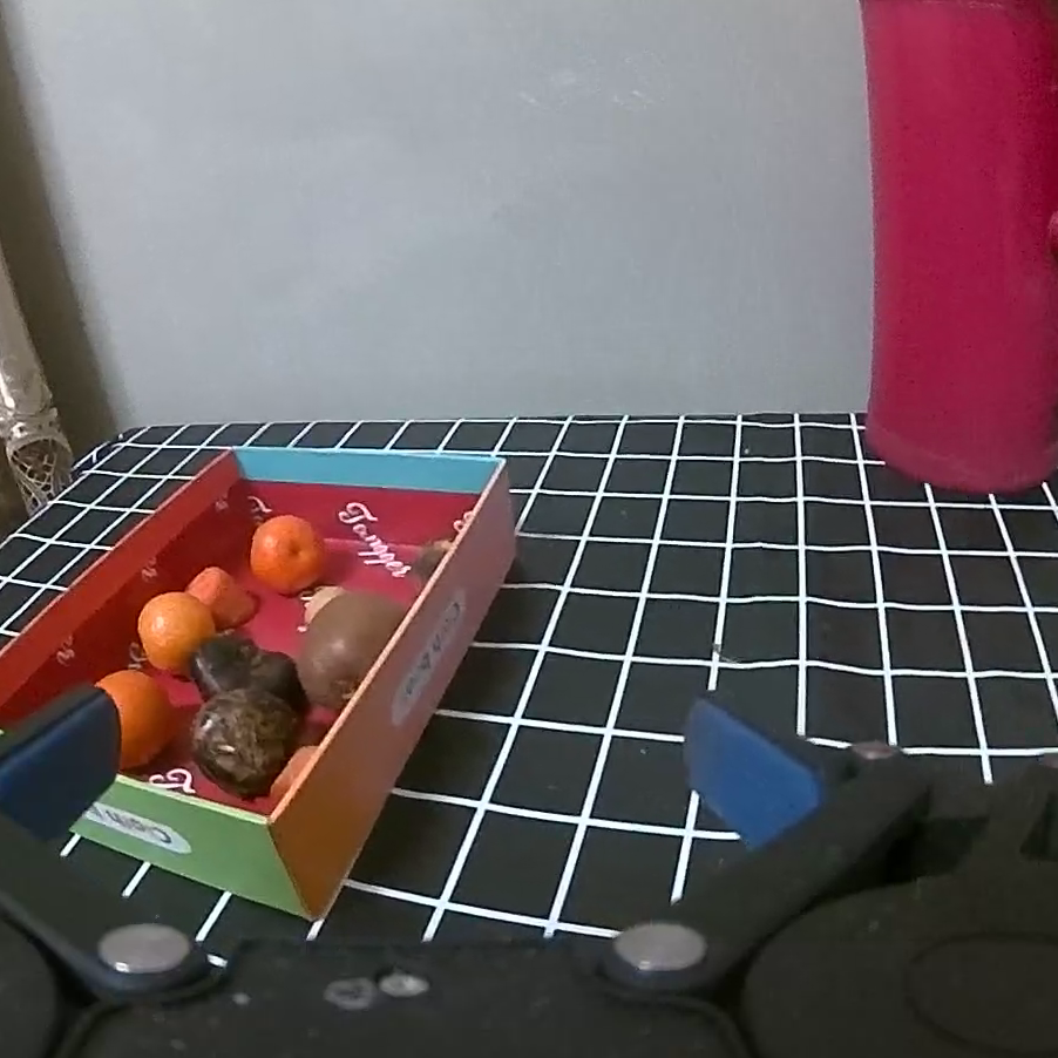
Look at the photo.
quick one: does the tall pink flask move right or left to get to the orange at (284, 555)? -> Left.
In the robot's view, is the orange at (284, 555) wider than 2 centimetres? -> Yes.
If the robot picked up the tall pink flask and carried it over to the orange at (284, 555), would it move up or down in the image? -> Down.
